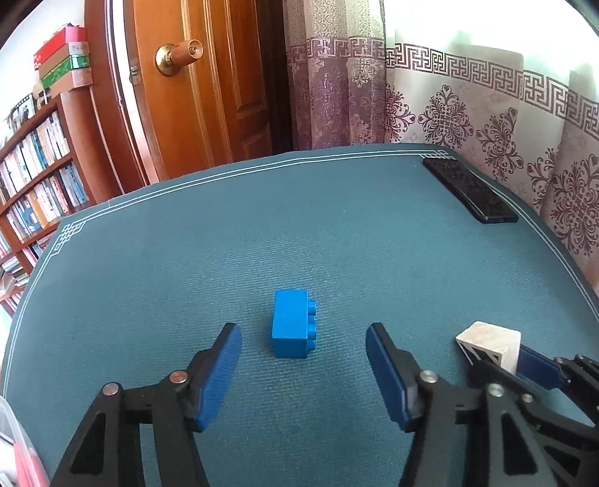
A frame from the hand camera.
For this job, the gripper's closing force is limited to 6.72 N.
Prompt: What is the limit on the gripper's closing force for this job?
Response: 6.72 N

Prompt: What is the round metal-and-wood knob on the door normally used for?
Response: It is used to open and close the door.

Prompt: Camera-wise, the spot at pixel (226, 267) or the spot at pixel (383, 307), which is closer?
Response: The spot at pixel (383, 307).

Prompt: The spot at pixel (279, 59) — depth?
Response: 663mm.

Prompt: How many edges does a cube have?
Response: A cube has twelve edges.

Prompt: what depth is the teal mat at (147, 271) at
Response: 208mm.

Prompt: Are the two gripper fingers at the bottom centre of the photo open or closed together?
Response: They are open, with a gap between them.

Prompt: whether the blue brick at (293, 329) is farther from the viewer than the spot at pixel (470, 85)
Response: Nope.

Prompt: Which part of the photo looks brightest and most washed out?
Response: The upper right, where light comes through the sheer curtain, is the brightest.

